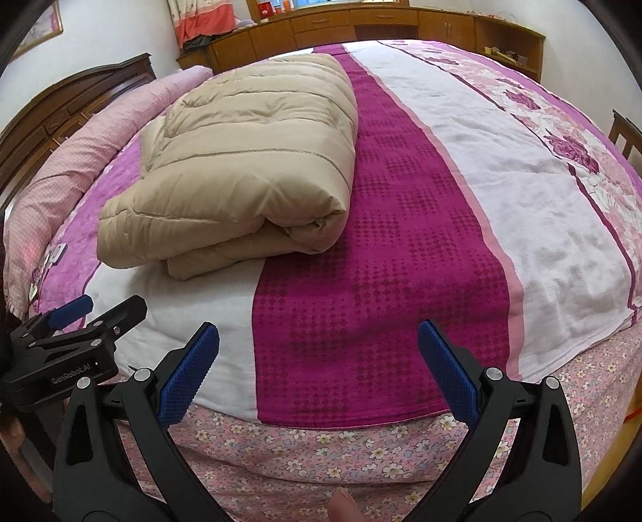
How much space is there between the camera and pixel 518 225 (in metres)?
0.161

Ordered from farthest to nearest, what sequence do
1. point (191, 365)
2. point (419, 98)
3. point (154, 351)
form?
point (419, 98) > point (154, 351) > point (191, 365)

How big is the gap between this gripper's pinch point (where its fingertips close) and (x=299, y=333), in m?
0.032

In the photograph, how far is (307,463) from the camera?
0.118 metres

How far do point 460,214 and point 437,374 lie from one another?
0.152 m

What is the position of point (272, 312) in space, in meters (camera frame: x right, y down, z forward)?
(-0.031, 0.038, 0.160)

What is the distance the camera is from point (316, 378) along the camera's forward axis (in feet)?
0.477

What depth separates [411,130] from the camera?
0.926 ft

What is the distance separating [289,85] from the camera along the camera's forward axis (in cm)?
18.6

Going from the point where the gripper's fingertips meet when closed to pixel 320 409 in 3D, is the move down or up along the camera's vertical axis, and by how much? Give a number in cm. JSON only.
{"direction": "down", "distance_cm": 6.3}

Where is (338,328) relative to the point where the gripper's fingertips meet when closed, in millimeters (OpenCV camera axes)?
(12, 10, 23)

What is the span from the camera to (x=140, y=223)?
14.5 centimetres

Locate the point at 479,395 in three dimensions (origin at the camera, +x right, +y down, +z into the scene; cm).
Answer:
(5.1, 4.4, 5.5)

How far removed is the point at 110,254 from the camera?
0.160 meters

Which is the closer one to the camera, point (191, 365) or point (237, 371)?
point (191, 365)

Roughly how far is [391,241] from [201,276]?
0.161m

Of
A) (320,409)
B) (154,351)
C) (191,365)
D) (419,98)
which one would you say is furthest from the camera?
(419,98)

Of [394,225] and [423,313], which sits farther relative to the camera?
[394,225]

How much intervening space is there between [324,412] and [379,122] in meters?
0.355

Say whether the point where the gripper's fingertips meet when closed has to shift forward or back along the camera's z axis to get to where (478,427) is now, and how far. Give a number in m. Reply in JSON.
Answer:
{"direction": "back", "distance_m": 0.088}

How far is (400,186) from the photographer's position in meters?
0.221

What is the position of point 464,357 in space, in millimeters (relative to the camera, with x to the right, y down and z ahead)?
(54, 37, 72)

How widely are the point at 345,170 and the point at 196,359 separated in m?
0.139

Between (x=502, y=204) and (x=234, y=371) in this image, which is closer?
(x=234, y=371)

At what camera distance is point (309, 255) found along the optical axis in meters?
0.182

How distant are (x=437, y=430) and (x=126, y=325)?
0.207 metres

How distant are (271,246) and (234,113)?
4.70 inches
